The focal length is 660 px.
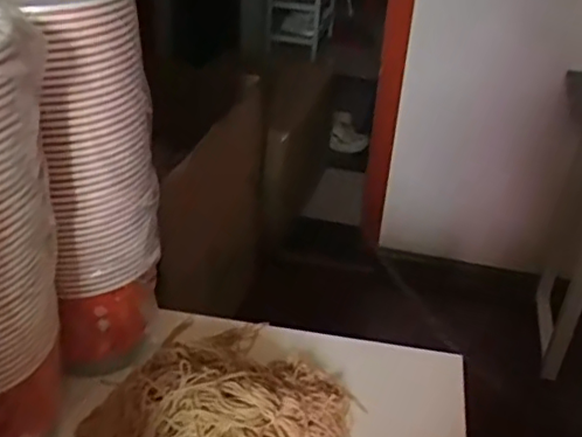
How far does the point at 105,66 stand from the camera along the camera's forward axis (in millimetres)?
589

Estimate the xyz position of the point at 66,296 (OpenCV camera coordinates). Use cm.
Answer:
(-22.9, 7.9, 67.3)

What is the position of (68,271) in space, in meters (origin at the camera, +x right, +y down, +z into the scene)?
(-0.223, 0.053, 0.662)

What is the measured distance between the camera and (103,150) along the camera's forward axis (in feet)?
2.028

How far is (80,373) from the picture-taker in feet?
2.442

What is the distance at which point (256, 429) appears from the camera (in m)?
0.648

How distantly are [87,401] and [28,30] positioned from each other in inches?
16.36

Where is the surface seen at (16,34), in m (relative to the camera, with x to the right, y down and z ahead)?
(-0.201, -0.135, 0.481)

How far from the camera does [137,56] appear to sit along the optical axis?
62.1 centimetres

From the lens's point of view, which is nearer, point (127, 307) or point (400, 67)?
point (127, 307)

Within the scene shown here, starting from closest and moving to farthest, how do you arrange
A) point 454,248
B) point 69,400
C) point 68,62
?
point 68,62
point 69,400
point 454,248

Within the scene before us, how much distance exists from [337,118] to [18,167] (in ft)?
7.993

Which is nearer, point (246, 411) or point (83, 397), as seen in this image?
point (246, 411)

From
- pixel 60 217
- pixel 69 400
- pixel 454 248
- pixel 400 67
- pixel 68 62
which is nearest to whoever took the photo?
pixel 68 62

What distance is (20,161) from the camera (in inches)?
19.74

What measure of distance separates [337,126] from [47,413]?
228.8 centimetres

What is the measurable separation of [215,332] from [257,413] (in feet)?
0.634

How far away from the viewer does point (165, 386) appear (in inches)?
26.10

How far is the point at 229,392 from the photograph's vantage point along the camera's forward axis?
0.655m

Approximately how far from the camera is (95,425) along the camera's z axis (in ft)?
2.204

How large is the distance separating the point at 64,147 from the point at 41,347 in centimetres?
18.7

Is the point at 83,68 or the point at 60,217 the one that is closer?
the point at 83,68

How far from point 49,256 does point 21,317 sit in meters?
0.056
